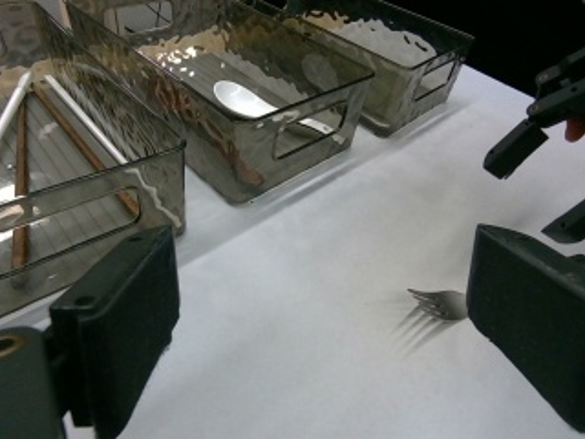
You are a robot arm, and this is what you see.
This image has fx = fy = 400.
Of the two, the surface at 258,414 and the fork tines at 439,302, the farther is the fork tines at 439,302.
Of the two, the surface at 423,306 and the surface at 19,359, the farther is the surface at 423,306.
Of the two, the surface at 375,258 and the surface at 414,88, the farther is the surface at 414,88.
Of the two, the surface at 4,21 and the surface at 86,350, the farther is the surface at 4,21.
